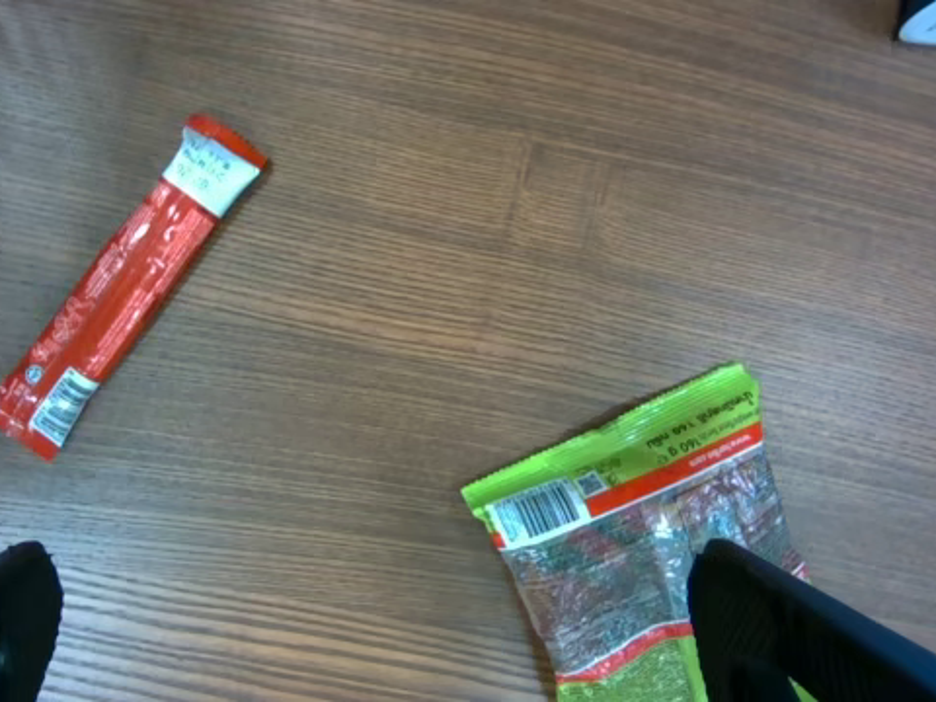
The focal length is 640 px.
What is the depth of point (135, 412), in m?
0.265
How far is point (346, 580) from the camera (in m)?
0.283
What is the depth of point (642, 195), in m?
0.279
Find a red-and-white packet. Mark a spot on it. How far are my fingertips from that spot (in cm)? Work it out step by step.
Where the fingertips would meet: pixel (371, 576), depth: about 9.5 cm
Red-and-white packet: pixel (36, 402), depth: about 25.3 cm
Ahead = object depth - fingertip depth = 25.3 - 9.5 = 15.8 cm
Right of the fingertips: about -13.6 cm
Down from the fingertips: about -1.3 cm
Straight-line distance = sqrt(ahead^2 + right^2 + down^2) = sqrt(15.8^2 + (-13.6)^2 + (-1.3)^2) = 20.9 cm
